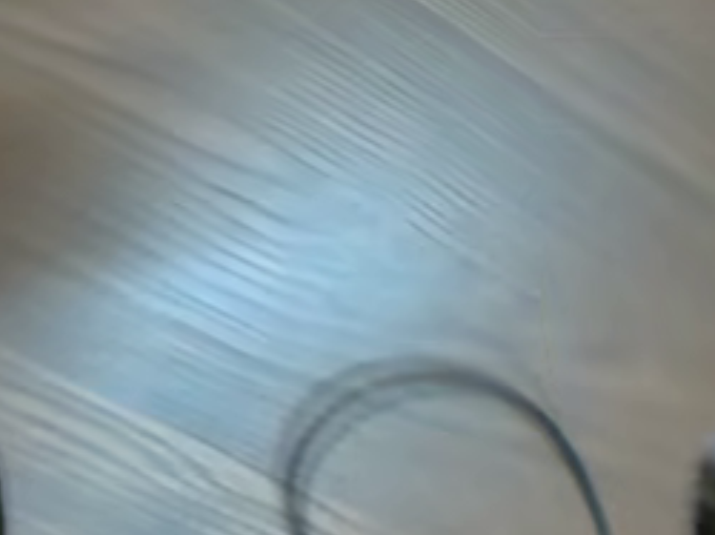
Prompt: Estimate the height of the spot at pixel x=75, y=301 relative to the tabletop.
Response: 0.0 centimeters

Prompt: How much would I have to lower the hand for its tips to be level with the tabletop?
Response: 30.1 centimeters

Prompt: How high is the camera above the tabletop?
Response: 39.2 centimeters

